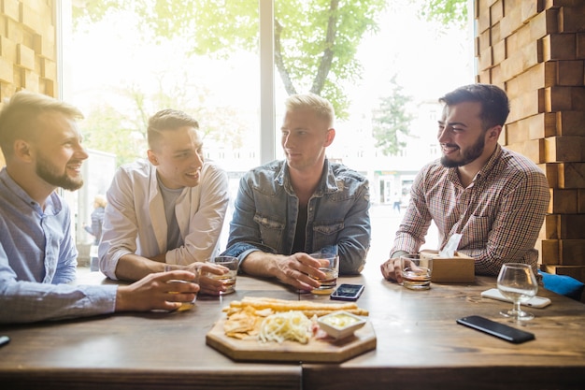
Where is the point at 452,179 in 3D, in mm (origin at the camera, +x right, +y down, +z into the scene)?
(837, -83, 2184)

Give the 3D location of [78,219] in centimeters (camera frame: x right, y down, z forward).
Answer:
(-161, 18, 314)

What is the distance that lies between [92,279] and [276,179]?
0.98 meters

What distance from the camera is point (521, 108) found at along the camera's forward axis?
2420mm

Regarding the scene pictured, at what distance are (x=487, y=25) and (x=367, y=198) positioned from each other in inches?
61.1

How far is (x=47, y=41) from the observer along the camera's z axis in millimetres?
2711

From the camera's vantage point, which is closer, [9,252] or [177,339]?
[177,339]

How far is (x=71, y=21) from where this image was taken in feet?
9.74

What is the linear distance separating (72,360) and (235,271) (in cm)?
64

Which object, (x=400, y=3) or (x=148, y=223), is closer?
(x=148, y=223)

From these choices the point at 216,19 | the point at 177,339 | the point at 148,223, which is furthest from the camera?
the point at 216,19

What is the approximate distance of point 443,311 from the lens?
1270 mm

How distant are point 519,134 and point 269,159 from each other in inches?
61.0

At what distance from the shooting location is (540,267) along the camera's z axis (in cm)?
232

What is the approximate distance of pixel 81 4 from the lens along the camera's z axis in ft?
9.81

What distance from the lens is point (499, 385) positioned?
2.97ft

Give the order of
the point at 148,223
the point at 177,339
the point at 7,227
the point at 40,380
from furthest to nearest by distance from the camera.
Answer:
the point at 148,223 → the point at 7,227 → the point at 177,339 → the point at 40,380

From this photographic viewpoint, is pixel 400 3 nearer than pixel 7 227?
No

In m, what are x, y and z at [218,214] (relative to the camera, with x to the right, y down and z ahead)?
(-0.37, 0.10, 2.09)

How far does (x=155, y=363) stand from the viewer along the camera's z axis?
0.92 m

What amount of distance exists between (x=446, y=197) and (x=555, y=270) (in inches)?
29.0

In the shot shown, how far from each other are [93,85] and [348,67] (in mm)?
1830

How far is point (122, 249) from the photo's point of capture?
1.84 m
